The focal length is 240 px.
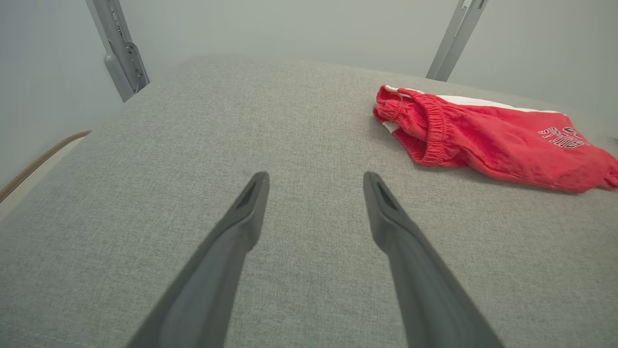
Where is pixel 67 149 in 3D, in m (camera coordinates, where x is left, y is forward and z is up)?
(0.552, 0.513, 0.040)

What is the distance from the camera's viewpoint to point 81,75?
0.560 meters

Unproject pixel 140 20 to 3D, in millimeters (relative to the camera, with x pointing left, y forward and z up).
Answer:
(519, 700, 452)

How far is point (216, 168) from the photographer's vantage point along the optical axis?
23.4 cm

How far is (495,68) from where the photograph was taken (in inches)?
27.91

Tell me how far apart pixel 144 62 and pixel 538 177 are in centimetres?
105.1

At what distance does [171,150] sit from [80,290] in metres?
0.139

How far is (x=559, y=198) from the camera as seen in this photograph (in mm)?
249

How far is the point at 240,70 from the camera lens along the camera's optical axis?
393mm

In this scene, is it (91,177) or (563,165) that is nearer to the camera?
(91,177)

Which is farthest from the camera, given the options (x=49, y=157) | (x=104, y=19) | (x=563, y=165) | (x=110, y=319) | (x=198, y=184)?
(x=104, y=19)

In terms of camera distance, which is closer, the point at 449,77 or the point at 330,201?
the point at 330,201

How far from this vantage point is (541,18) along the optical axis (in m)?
0.600

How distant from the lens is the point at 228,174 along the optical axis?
23.1 centimetres

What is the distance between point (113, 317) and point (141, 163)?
138 mm

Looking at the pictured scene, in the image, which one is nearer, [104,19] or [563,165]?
[563,165]

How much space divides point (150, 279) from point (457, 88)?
53.0cm

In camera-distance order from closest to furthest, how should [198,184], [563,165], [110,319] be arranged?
[110,319], [198,184], [563,165]

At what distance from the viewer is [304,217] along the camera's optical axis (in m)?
0.208

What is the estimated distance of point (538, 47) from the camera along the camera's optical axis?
0.651 metres

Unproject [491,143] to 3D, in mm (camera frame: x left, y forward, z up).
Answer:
(-187, 237, 24)

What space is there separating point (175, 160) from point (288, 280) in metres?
0.163

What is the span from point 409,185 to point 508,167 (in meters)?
0.103
